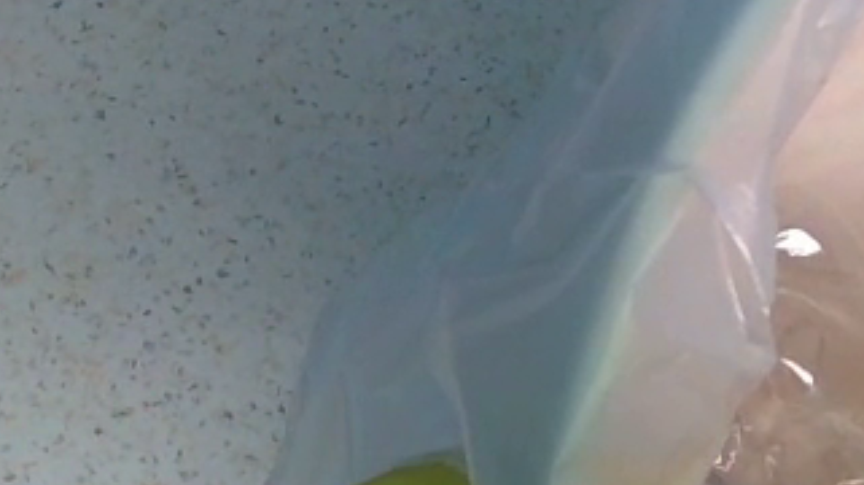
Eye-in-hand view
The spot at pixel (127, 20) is 0.0 cm above the floor.
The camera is 36.8 cm above the floor.
